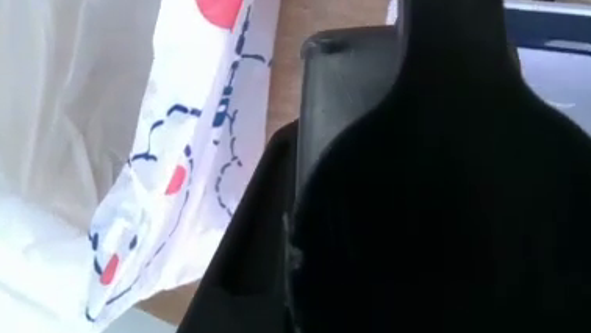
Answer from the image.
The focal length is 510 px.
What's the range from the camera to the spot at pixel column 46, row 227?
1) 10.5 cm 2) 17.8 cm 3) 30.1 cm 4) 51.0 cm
3
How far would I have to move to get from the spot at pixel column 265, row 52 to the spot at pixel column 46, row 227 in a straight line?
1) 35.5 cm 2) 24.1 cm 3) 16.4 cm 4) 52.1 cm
3
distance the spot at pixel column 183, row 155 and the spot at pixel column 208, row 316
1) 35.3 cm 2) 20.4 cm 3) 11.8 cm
3
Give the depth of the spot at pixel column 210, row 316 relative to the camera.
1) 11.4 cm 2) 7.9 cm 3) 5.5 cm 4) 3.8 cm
2
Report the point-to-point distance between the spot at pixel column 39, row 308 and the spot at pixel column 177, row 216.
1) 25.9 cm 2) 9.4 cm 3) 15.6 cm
2
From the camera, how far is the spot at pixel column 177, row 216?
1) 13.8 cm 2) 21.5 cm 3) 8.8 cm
2
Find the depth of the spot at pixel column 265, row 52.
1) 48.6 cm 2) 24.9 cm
2
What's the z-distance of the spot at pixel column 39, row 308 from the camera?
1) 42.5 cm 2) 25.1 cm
2
